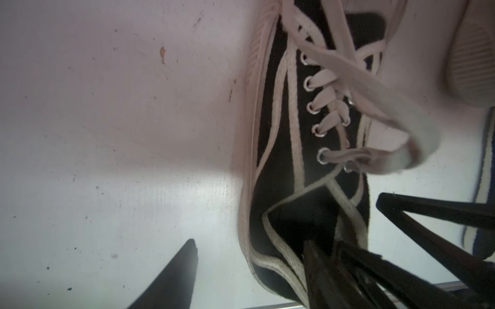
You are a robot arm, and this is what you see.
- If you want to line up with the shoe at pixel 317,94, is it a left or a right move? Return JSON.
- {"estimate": "right"}
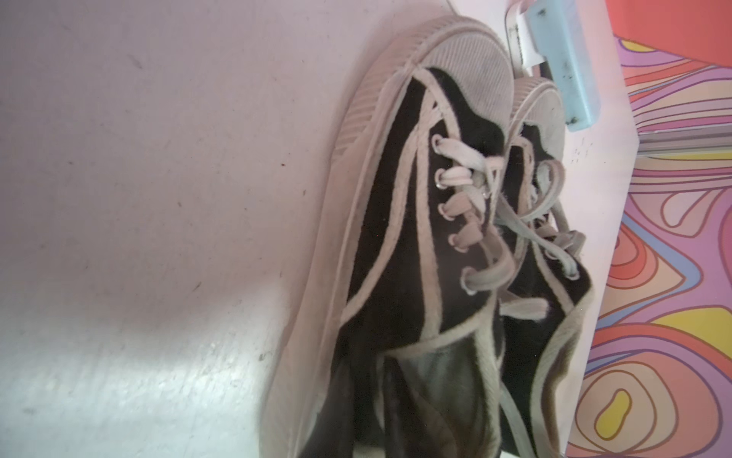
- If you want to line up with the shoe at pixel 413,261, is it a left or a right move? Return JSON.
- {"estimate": "right"}
